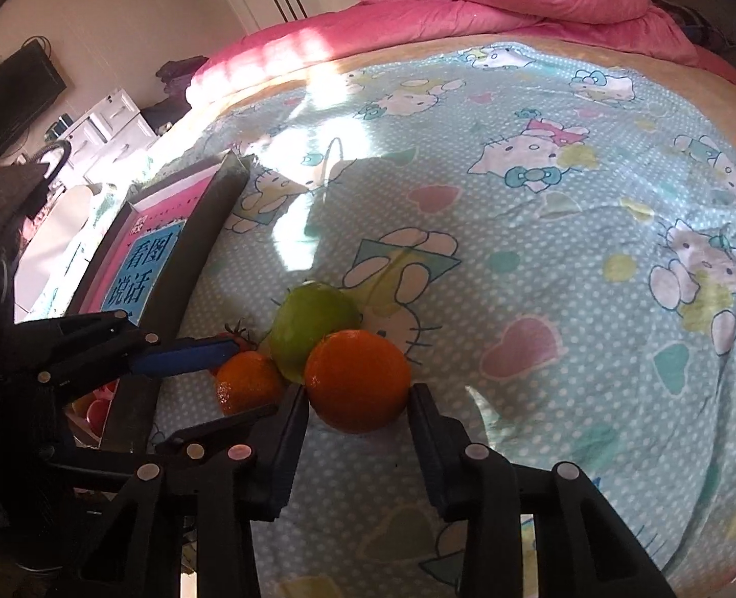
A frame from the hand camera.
- Tell me how far into the scene point column 557, row 286 sits, measured from the camera. Measure in millimetres.
- The camera is 134 millimeters from point column 557, row 286.
- Tell me how far into the scene the bright orange seen at column 357, row 380 sits, measured from the camera. Measure in millimetres.
- The camera is 104 millimeters from the bright orange seen at column 357, row 380.
- Tell me how far into the scene point column 157, row 239 sits, measured from the camera. Measure in millimetres.
- The camera is 290 millimeters from point column 157, row 239.
- Tell me how far into the scene point column 381, row 507 sits, measured from the camera. Measure in millimetres.
- The camera is 109 millimeters from point column 381, row 507.
- Tell me how far into the scene point column 431, row 431 sits, measured from the camera. Measure in millimetres.
- The camera is 84 millimeters from point column 431, row 431.
- Tell me how far into the scene point column 497, row 400 sits, measured from the camera. Measure in millimetres.
- The camera is 117 millimeters from point column 497, row 400.
- nearer the camera? point column 478, row 59 or point column 445, row 449
- Point column 445, row 449, by the look of it.
